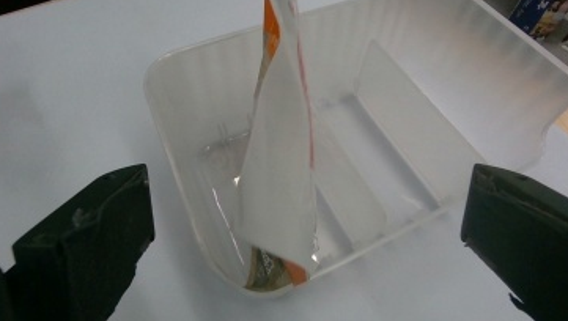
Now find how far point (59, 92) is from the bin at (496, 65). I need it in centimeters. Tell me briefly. Estimated: 35.3 centimetres.
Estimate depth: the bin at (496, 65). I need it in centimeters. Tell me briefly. Roughly 24.1 centimetres.
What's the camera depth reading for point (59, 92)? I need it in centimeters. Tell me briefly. Somewhere near 29.8 centimetres.
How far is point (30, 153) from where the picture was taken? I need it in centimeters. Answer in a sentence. I'd estimate 26.6 centimetres.
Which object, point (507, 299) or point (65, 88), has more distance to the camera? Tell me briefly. Looks like point (65, 88).
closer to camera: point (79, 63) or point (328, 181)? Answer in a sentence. Pretty sure it's point (328, 181).
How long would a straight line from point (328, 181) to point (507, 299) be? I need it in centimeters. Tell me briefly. Approximately 13.9 centimetres.
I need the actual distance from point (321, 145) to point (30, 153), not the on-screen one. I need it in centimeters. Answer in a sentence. It's about 23.2 centimetres.
